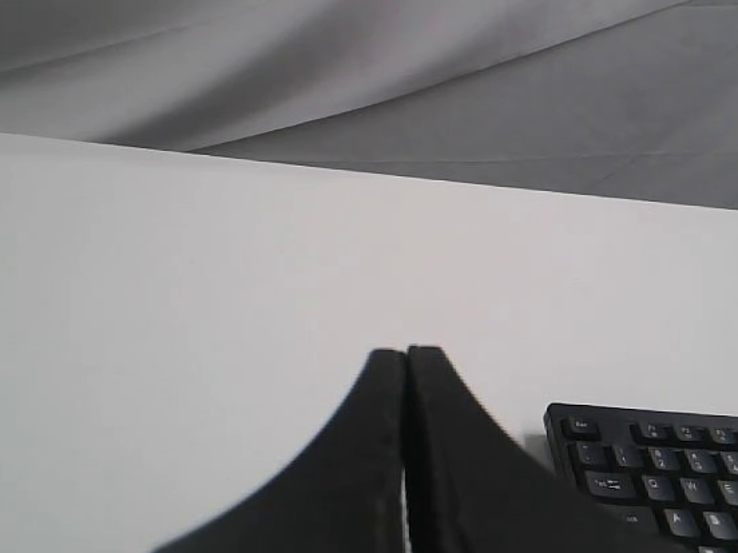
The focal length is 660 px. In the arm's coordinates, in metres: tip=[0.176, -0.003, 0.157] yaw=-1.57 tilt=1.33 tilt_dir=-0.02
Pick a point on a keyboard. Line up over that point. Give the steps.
Keyboard: pixel (730, 486)
Spot straight below the gripper: below the image
Error right in the image ~ 0.177 m
Error up in the image ~ 0.121 m
Image right, in the arm's axes = (cos(yaw), sin(yaw)) = (cos(-1.57), sin(-1.57)) = (0.001, -1.000)
Image up, in the arm's axes = (-sin(yaw), cos(yaw)) = (1.000, 0.001)
Move = error right * image right + error up * image up = 0.177 * (0.001, -1.000) + 0.121 * (1.000, 0.001) = (0.121, -0.177) m
New position = tip + move = (0.176, -0.003) + (0.121, -0.177) = (0.297, -0.180) m
Length of the move = sqrt(0.121**2 + (-0.177)**2) = 0.214 m
Lined up already (within 0.02 m)? 0.214 >= 0.02, so no
